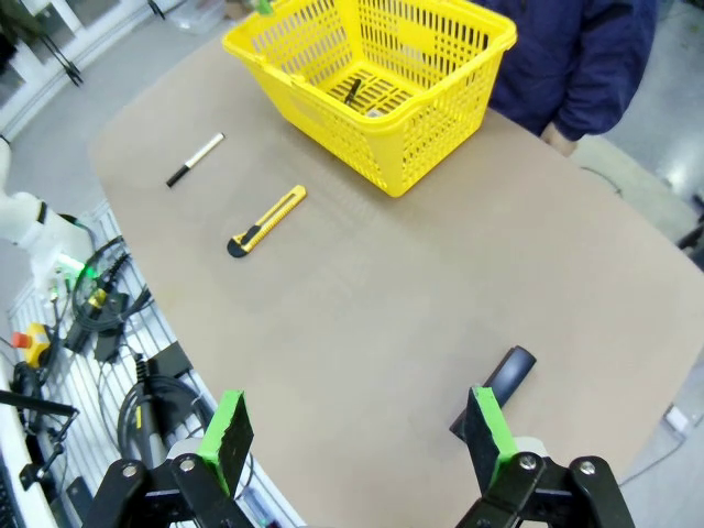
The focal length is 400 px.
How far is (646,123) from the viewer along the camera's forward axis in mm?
1554

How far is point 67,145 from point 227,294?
9.548ft

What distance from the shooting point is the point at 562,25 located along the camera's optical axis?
1.633ft

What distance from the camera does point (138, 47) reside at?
2786mm

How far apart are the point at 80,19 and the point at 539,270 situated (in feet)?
13.87

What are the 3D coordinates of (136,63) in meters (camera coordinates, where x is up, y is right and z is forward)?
(1.744, -1.786, 2.654)

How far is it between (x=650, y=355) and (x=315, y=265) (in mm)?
457

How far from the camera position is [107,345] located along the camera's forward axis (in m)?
0.71

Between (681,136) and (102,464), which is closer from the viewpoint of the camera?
(102,464)

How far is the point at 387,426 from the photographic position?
434 mm

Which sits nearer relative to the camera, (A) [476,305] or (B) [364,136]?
(B) [364,136]

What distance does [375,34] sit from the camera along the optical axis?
0.60 metres

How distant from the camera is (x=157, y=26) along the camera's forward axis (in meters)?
2.89

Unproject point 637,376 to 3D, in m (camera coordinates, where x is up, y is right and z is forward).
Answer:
(-0.124, 0.345, 0.389)

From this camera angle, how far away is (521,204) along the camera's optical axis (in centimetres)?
50.9

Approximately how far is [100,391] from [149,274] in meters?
0.32

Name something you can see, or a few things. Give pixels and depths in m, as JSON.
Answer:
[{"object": "table", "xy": [440, 276], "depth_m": 0.493}]

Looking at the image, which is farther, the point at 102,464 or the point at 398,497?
the point at 102,464
